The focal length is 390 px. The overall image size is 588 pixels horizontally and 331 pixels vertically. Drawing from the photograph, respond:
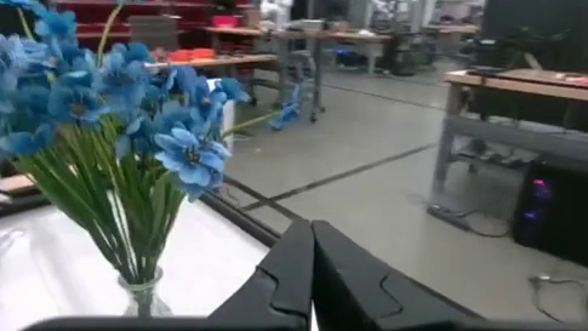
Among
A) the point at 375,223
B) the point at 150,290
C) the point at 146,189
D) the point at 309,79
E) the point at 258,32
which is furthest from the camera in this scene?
the point at 309,79

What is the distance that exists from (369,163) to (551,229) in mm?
1429

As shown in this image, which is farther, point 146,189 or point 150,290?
point 150,290

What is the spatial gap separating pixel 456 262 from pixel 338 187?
0.988 metres

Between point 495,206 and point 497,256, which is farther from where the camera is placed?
point 495,206

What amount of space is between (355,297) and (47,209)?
2.353 ft

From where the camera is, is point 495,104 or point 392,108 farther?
point 392,108

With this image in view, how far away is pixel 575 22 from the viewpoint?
6.862 ft

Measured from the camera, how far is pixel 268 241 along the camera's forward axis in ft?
1.911

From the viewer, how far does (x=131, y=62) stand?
0.815ft

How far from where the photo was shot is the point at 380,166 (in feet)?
10.627

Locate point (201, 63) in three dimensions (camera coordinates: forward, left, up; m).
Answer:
(3.313, 0.792, 0.870)

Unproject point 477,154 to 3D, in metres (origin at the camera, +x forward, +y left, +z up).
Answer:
(2.617, -1.193, 0.071)

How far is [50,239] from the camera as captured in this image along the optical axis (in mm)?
559

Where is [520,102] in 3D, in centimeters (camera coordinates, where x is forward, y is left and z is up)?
(206.2, -116.1, 32.4)

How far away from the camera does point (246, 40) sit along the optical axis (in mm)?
4264

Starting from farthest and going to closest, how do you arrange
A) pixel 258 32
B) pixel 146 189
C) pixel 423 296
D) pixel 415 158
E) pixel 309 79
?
1. pixel 309 79
2. pixel 258 32
3. pixel 415 158
4. pixel 146 189
5. pixel 423 296

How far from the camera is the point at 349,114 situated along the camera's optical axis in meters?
4.718

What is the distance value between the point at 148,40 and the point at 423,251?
9.471 feet

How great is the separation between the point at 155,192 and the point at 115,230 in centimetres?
5.3

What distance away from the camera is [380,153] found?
138.41 inches

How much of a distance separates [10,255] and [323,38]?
400.3 cm

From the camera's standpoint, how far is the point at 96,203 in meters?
0.284
